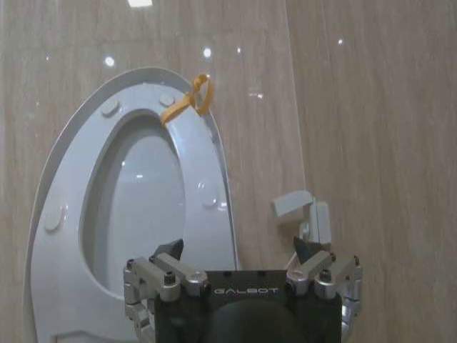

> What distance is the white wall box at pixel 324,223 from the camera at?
645 mm
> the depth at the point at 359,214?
556 mm
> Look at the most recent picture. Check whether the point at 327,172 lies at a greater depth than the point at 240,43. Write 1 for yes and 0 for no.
0
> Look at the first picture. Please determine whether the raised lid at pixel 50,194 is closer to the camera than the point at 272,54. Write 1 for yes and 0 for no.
1
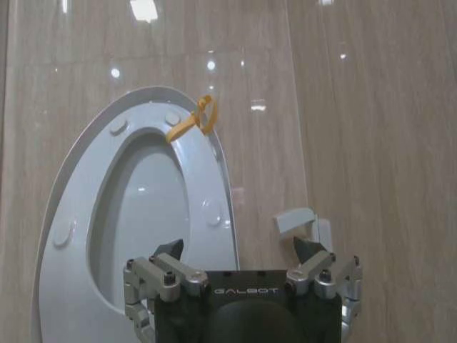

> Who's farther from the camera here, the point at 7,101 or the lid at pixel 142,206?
The point at 7,101
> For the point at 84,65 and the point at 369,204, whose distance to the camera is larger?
The point at 84,65
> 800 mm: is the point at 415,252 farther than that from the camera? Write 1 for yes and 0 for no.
0
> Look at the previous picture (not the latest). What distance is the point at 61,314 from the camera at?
382 mm
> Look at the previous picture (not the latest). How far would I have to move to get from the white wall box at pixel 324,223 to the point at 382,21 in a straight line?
384 mm
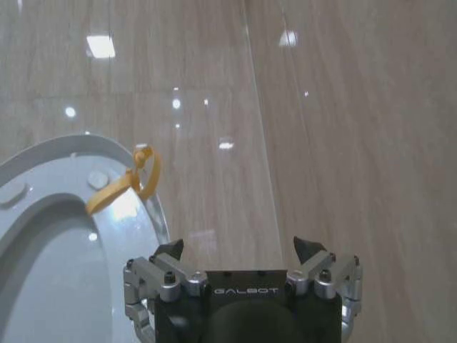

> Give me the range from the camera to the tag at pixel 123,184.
387 mm
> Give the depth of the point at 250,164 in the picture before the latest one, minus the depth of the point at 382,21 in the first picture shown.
389 mm
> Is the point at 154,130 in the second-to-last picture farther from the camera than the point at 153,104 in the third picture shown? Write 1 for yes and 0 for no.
0
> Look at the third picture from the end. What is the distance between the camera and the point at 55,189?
459 mm
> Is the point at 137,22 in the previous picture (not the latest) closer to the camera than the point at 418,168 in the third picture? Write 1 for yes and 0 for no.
0
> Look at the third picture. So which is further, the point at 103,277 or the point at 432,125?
The point at 103,277
